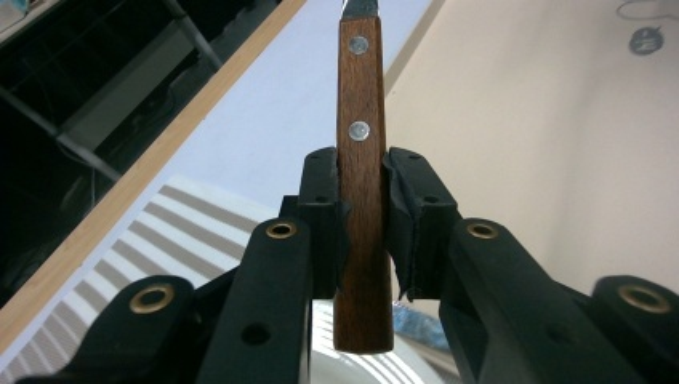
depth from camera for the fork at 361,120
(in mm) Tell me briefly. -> Depth: 106 mm.
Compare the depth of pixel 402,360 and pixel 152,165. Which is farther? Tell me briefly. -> That's pixel 152,165.
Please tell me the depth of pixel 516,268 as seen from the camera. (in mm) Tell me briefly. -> Roughly 62 mm.
